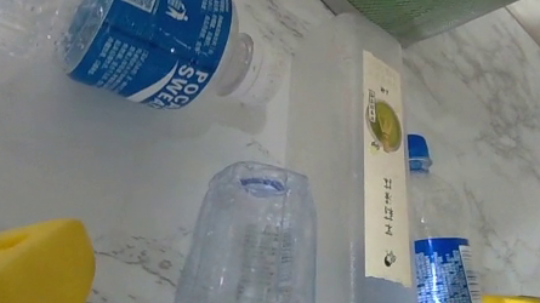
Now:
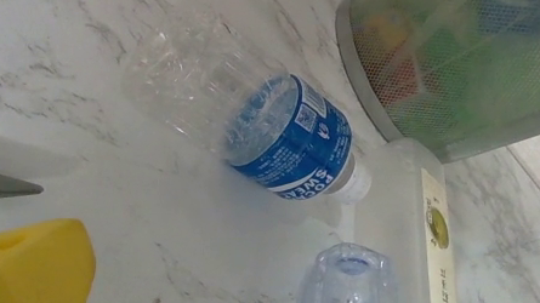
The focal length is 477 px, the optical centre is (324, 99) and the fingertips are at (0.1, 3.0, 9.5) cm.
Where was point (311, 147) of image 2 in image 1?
[161, 34]
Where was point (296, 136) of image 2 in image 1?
[131, 21]
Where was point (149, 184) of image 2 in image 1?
out of view
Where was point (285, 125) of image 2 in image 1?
[109, 6]
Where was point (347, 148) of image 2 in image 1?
[224, 30]
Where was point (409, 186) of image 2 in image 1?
[344, 75]
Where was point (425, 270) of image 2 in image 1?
[360, 184]
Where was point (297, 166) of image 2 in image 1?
[145, 64]
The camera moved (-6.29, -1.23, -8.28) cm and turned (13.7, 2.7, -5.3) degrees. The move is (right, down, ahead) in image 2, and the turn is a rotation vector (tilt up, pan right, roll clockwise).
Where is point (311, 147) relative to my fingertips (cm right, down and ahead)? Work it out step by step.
Match in image 1: (161, 34)
Lens distortion: small
Corrected for the turn = (161, 34) rotated by (-13.7, -2.7, 5.3) degrees = (138, 132)
Parallax in x = 138 - 311 = -173 px
Pixels from centre = 138 - 324 = -186 px
Depth = (focal length × move right - pixels from centre × move ahead) / parallax = (477 × (-6.29) - (-186) × (-8.28)) / (-173) = (-3000.33 - 1540.08) / (-173) = -4540.41 / (-173) = 26.2 cm
Right of the camera = (x - centre x) × depth / focal length = (311 - 324) × 26.2 / 477 = -0.7 cm
Down from the camera = (y - centre y) × depth / focal length = (147 - 99) × 26.2 / 477 = 2.6 cm
From the fingertips = (right, down, depth) - fingertips = (-0.7, 2.6, 26.2) - (0.1, 3.0, 9.5) = (-0.8, -0.4, 16.7) cm
Between the fingers? no
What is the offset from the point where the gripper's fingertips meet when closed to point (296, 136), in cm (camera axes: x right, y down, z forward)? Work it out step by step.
Match in image 1: (131, 21)
Lens distortion: small
Corrected for the turn = (131, 21) rotated by (-13.7, -2.7, 5.3) degrees = (110, 117)
Parallax in x = 110 - 296 = -186 px
Pixels from centre = 110 - 324 = -214 px
Depth = (focal length × move right - pixels from centre × move ahead) / parallax = (477 × (-6.29) - (-214) × (-8.28)) / (-186) = (-3000.33 - 1771.92) / (-186) = -4772.25 / (-186) = 25.7 cm
Right of the camera = (x - centre x) × depth / focal length = (296 - 324) × 25.7 / 477 = -1.5 cm
Down from the camera = (y - centre y) × depth / focal length = (136 - 99) × 25.7 / 477 = 2.0 cm
From the fingertips = (right, down, depth) - fingertips = (-1.5, 2.0, 25.7) - (0.1, 3.0, 9.5) = (-1.6, -1.0, 16.2) cm
Between the fingers? no
